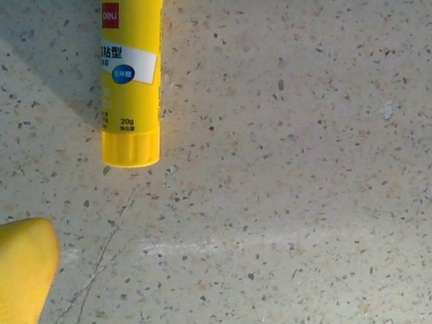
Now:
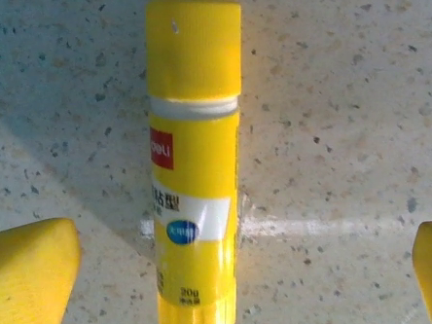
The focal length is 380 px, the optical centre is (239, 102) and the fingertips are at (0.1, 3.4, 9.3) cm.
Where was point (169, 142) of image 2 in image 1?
[116, 9]
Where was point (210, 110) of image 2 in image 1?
out of view
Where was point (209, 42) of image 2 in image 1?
out of view
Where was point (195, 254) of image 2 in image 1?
[131, 91]
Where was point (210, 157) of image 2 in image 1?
[143, 21]
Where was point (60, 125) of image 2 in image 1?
[29, 16]
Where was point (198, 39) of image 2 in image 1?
out of view
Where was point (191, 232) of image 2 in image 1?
[129, 73]
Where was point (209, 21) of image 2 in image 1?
out of view
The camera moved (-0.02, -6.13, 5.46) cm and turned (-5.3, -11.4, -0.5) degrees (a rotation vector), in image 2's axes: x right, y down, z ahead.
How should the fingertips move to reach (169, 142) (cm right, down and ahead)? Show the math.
Same point in image 1: (116, 9)
Lens distortion: small
Corrected for the turn = (116, 9) rotated by (5.3, 11.4, 0.5) degrees = (194, -25)
Disparity in y = -25 - 142 = -167 px
Pixels from centre = -25 - 102 = -127 px
Depth = (focal length · move down - pixels from centre · move ahead) / disparity = (380 · (-6.13) - (-127) · 5.46) / (-167) = (-2329.4 - (-693.42)) / (-167) = -1635.98 / (-167) = 9.8 cm
Right of the camera = (x - centre x) · depth / focal length = (169 - 239) · 9.8 / 380 = -1.8 cm
Down from the camera = (y - centre y) · depth / focal length = (142 - 102) · 9.8 / 380 = 1.0 cm
Offset = (right, down, depth) - fingertips = (-1.8, 1.0, 9.8) - (0.1, 3.4, 9.3) = (-1.9, -2.4, 0.5) cm
Between the fingers? no
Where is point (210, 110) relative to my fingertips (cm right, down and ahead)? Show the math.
Same point in image 1: out of view, so can't triangulate
Estimated depth ≈ 9.6 cm
Right of the camera = (x - centre x) · depth / focal length = (210 - 239) · 9.6 / 380 = -0.7 cm
Down from the camera = (y - centre y) · depth / focal length = (110 - 102) · 9.6 / 380 = 0.2 cm
Offset = (right, down, depth) - fingertips = (-0.7, 0.2, 9.6) - (0.1, 3.4, 9.3) = (-0.8, -3.2, 0.3) cm
Between the fingers? no
